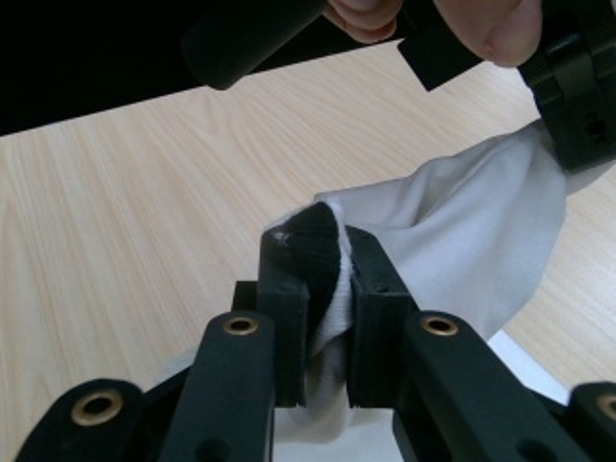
Looking at this photo, what's the depth of the cloth at 464,239 (mm)?
Answer: Roughly 111mm.
How far off is the spot at 282,247 from whoever took this picture (mm)?
Answer: It's about 93mm away.
Find the distance between the spot at 376,247 and the camera. (in mm)
Answer: Maybe 95mm.
State how much farther from the camera the spot at 116,77 is than the spot at 208,137. (in mm)
Answer: 664mm farther.
Say which is more distant from the camera: the spot at 231,333 or the spot at 389,218.
Answer: The spot at 389,218 is further.
quick q: the spot at 176,351 under 100mm from the cam? Return a boolean.
Answer: false
